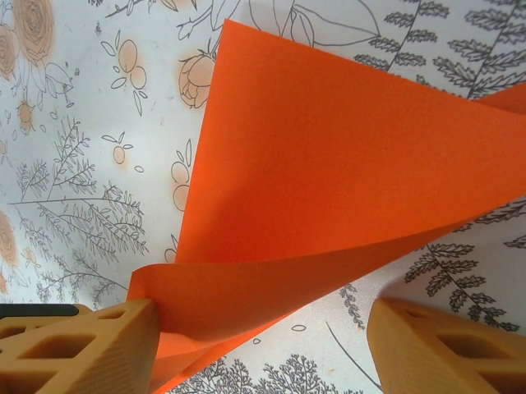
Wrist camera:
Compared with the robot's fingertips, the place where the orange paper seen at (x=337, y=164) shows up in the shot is higher.
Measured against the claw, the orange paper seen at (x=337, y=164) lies right.
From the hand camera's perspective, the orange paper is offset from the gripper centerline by 1.6 inches up.
